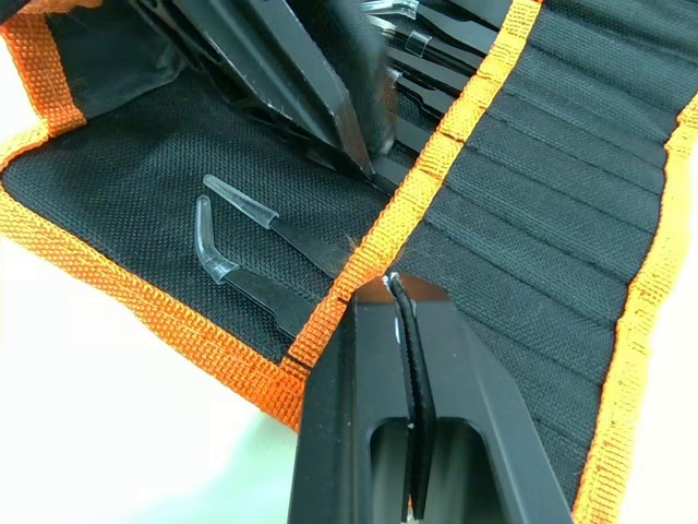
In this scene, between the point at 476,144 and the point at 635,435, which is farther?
the point at 476,144

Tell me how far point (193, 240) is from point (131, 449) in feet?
0.16

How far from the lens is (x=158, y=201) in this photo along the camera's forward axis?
10.6cm

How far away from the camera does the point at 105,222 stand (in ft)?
0.33

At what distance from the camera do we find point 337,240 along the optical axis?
0.11 m

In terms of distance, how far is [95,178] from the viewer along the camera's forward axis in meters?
0.11

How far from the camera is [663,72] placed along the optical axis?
131 mm

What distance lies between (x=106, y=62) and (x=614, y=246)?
5.57 inches

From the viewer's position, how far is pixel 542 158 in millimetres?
120

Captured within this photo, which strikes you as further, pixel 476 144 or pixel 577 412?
pixel 476 144

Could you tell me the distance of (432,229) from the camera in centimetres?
10.9

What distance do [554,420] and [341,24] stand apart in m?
0.10

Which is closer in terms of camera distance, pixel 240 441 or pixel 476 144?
pixel 240 441

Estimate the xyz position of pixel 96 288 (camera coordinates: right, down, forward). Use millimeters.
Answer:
(-60, 7, 100)

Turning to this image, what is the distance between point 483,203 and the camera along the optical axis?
112mm

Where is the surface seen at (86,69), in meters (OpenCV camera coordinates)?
(-0.068, -0.050, 0.109)

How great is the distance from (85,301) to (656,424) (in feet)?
0.44

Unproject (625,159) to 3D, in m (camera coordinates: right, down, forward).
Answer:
(0.081, -0.029, 0.124)

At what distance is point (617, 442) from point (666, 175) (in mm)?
78

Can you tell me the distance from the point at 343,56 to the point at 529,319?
0.249ft

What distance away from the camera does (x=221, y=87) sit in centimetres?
11.2
